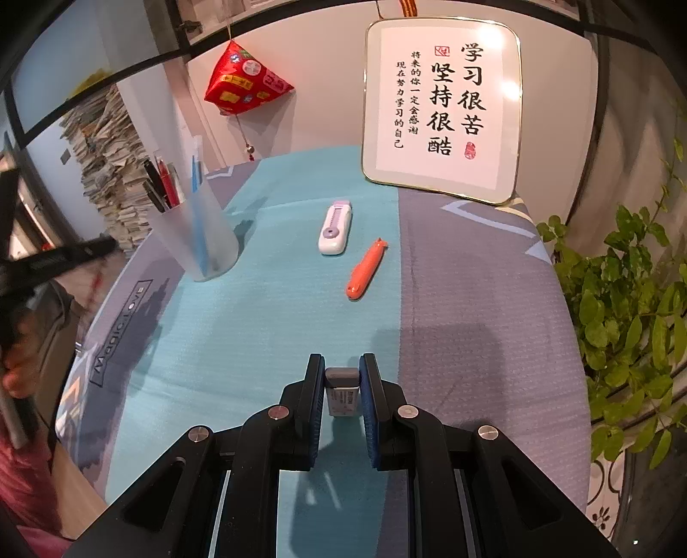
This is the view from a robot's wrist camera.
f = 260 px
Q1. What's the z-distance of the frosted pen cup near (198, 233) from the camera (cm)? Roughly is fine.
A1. 23cm

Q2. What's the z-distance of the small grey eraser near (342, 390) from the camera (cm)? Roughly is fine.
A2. 12cm

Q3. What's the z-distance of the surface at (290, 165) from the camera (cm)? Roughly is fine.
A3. 41cm

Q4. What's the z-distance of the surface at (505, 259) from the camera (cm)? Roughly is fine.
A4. 21cm

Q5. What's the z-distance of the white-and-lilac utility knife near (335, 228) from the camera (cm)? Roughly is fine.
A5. 25cm

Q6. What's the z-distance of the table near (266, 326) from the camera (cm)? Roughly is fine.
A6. 21cm

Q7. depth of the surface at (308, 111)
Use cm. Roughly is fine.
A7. 54cm

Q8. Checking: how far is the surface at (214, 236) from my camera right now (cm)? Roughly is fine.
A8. 24cm

